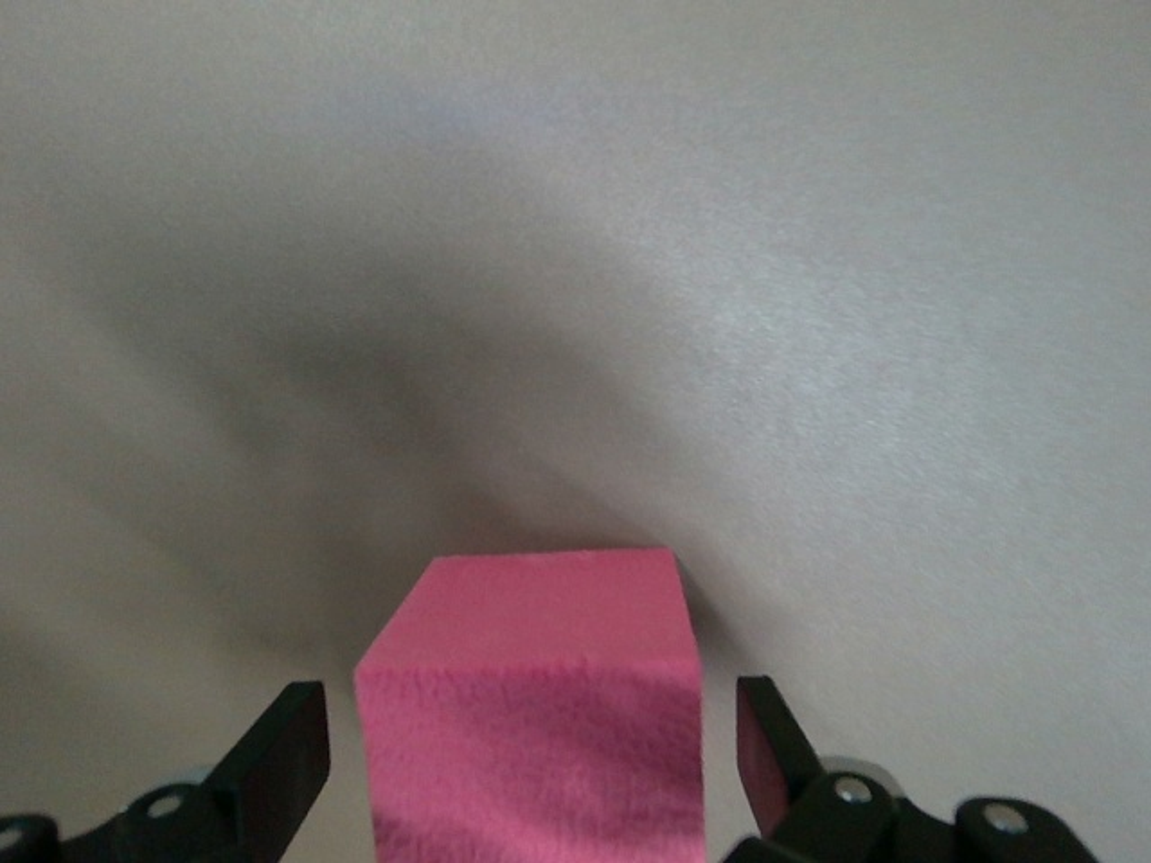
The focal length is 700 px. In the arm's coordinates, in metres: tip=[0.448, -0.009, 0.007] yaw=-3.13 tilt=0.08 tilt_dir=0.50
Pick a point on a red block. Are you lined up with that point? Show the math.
Red block: at (535, 727)
Spot straight below the gripper: (533, 687)
Gap right in the picture ~ 0.006 m
Gap up in the picture ~ 0.019 m (measured parallel to the ground, though from here the point appears below the landing spot)
Picture right, in the arm's axes = (cos(yaw), sin(yaw)) = (cos(-3.13), sin(-3.13)) = (-1.000, -0.012)
Picture up, in the arm's axes = (-sin(yaw), cos(yaw)) = (0.012, -1.000)
Move = gap right * picture right + gap up * picture up = 0.006 * (-1.000, -0.012) + 0.019 * (0.012, -1.000) = (-0.006, -0.019) m
Target = tip + move = (0.448, -0.009) + (-0.006, -0.019) = (0.442, -0.028) m
Length of the move = sqrt((-0.006)**2 + (-0.019)**2) = 0.01992 m
Lined up (within 0.02 m)? 0.01992 < 0.02, so yes
